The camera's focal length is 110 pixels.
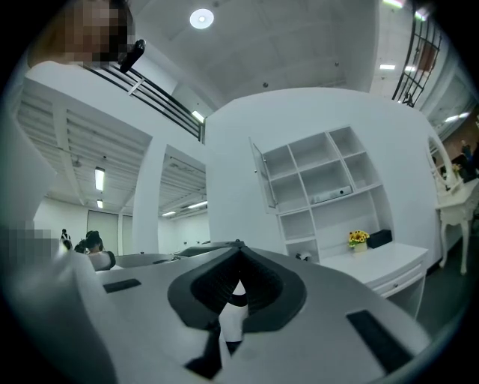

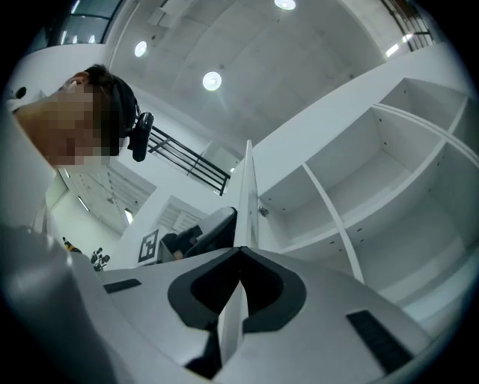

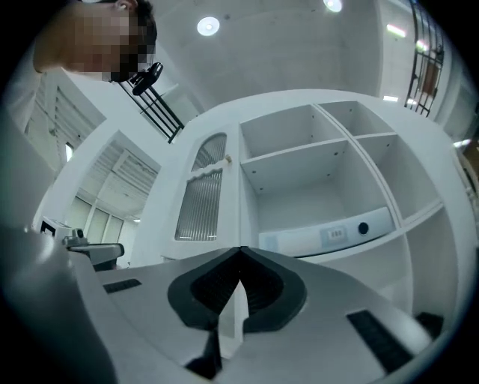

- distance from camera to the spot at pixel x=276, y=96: 4 ft.
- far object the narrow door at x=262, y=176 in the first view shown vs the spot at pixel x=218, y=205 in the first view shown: The spot at pixel x=218, y=205 in the first view shown.
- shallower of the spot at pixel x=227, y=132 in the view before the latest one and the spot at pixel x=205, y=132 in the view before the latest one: The spot at pixel x=205, y=132 in the view before the latest one.
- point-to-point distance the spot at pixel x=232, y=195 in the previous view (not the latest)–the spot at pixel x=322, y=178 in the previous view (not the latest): 4 ft.
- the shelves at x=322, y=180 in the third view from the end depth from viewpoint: 3 ft.
